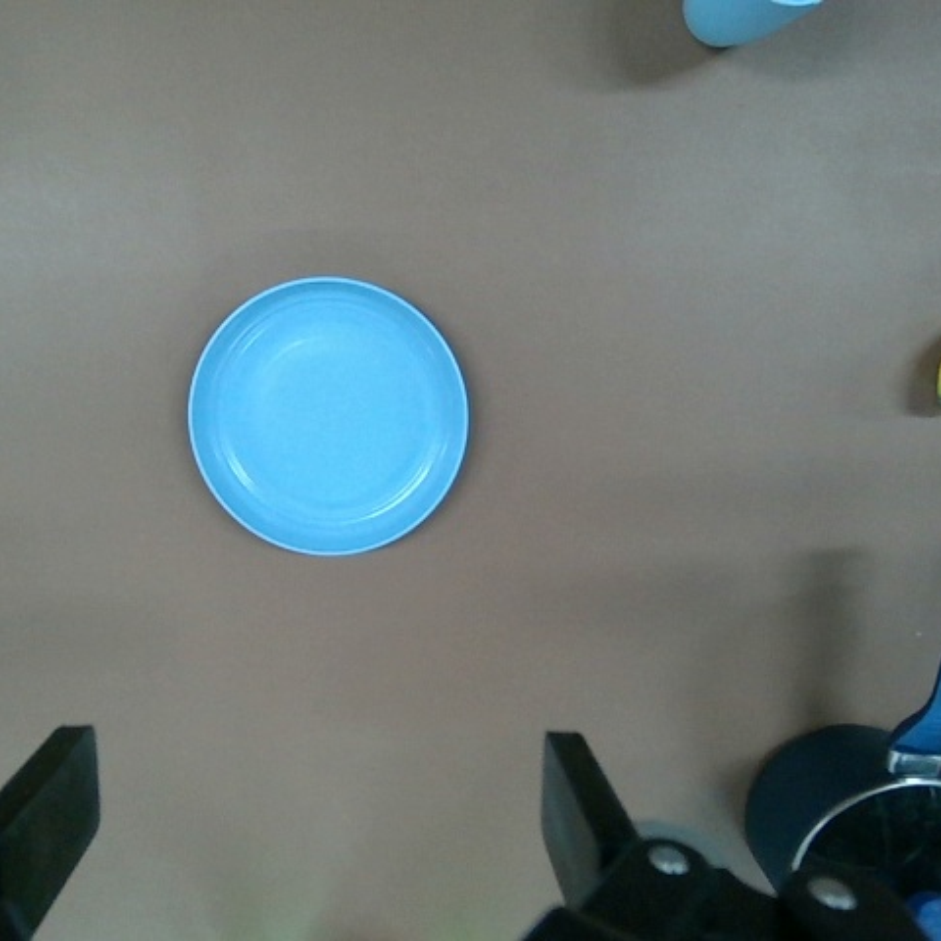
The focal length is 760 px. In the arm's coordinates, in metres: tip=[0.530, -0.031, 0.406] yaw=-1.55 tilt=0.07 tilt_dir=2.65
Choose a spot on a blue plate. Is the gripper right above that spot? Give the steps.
Blue plate: at (328, 416)
Going straight down, the gripper lands at: (376, 457)
Offset right in the image ≈ -0.035 m
Offset up in the image ≈ 0.031 m
Image right, in the arm's axes = (cos(yaw), sin(yaw)) = (cos(-1.55), sin(-1.55)) = (0.021, -1.000)
Image up, in the arm's axes = (-sin(yaw), cos(yaw)) = (1.000, 0.021)
Move = offset right * image right + offset up * image up = -0.035 * (0.021, -1.000) + 0.031 * (1.000, 0.021) = (0.030, 0.036) m
Target = tip + move = (0.530, -0.031) + (0.030, 0.036) = (0.560, 0.005) m
Distance to move = sqrt(0.030^2 + 0.036^2) = 0.047 m
Lined up (within 0.02 m)? 0.047 >= 0.02, so no
